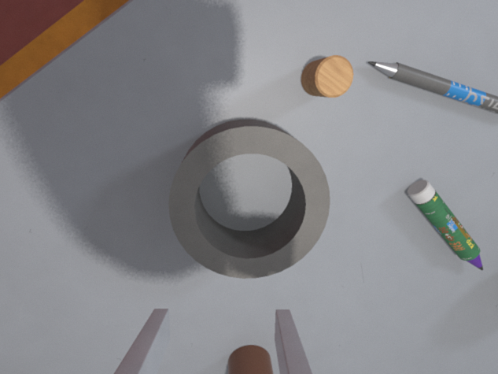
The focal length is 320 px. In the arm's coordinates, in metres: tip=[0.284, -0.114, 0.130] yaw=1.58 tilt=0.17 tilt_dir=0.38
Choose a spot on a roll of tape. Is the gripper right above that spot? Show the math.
Roll of tape: at (265, 241)
Going straight down, the gripper lands at: (222, 259)
Offset right in the image ≈ 0.034 m
Offset up in the image ≈ 0.003 m
Image right, in the arm's axes = (cos(yaw), sin(yaw)) = (cos(1.58), sin(1.58)) = (-0.009, 1.000)
Image up, in the arm's axes = (-sin(yaw), cos(yaw)) = (-1.000, -0.009)
Move = offset right × image right + offset up × image up = 0.034 × (-0.009, 1.000) + 0.003 × (-1.000, -0.009) = (-0.003, 0.034) m
New position = tip + move = (0.284, -0.114) + (-0.003, 0.034) = (0.281, -0.080) m
Distance to move = √((-0.003)² + 0.034²) = 0.034 m
Lined up (within 0.02 m)? 0.034 ≥ 0.02, so no
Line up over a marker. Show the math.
Marker: at (444, 222)
Going straight down, the gripper lands at: (222, 259)
Offset right in the image ≈ 0.186 m
Offset up in the image ≈ 0.013 m
Image right, in the arm's axes = (cos(yaw), sin(yaw)) = (cos(1.58), sin(1.58)) = (-0.009, 1.000)
Image up, in the arm's axes = (-sin(yaw), cos(yaw)) = (-1.000, -0.009)
Move = offset right × image right + offset up × image up = 0.186 × (-0.009, 1.000) + 0.013 × (-1.000, -0.009) = (-0.015, 0.186) m
New position = tip + move = (0.284, -0.114) + (-0.015, 0.186) = (0.269, 0.072) m
Distance to move = √((-0.015)² + 0.186²) = 0.187 m
Lined up to begin with (within 0.02 m)? 0.187 ≥ 0.02, so no
